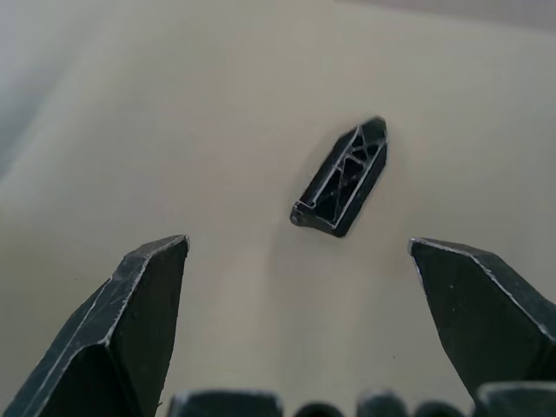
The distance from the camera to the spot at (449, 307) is 83 millimetres.
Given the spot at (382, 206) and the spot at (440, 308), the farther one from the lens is the spot at (382, 206).
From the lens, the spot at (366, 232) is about 157 millimetres away.
